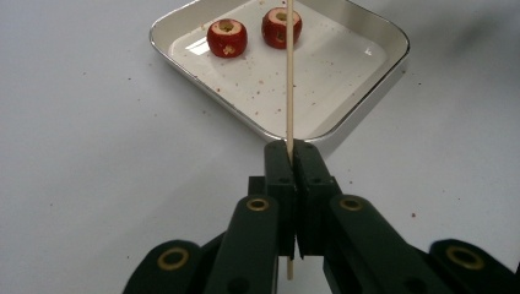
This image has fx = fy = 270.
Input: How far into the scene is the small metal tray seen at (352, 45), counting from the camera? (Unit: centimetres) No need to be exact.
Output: 22 centimetres.
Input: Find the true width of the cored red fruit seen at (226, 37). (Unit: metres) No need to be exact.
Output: 0.03 metres.
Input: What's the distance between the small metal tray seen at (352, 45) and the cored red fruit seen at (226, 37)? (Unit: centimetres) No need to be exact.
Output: 10 centimetres.
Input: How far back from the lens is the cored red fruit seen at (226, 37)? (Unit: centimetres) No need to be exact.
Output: 18 centimetres.
